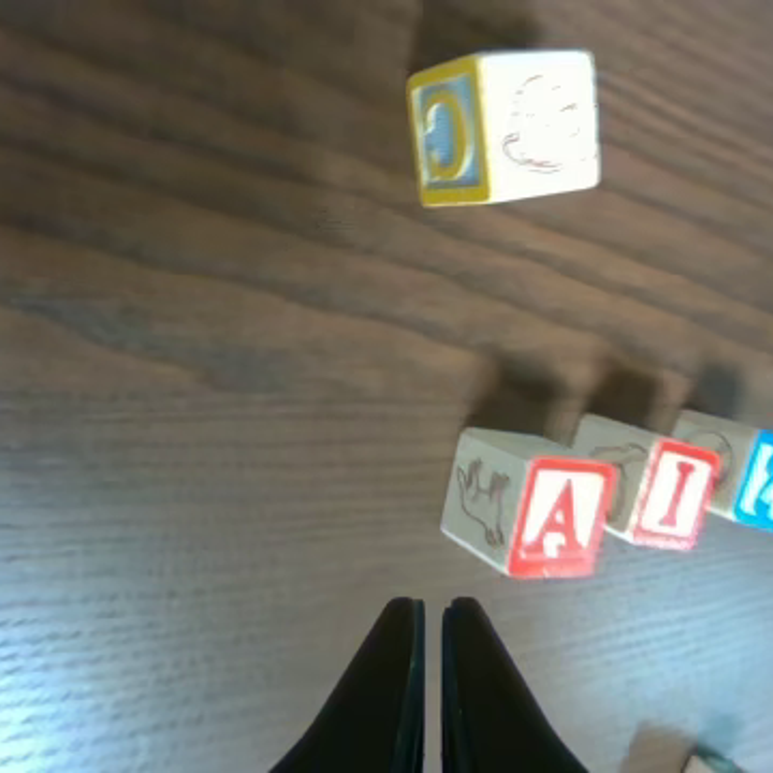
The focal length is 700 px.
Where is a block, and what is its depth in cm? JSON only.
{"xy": [501, 106], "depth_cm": 14.2}
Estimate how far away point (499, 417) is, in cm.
19.7
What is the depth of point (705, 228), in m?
0.228
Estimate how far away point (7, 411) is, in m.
0.132
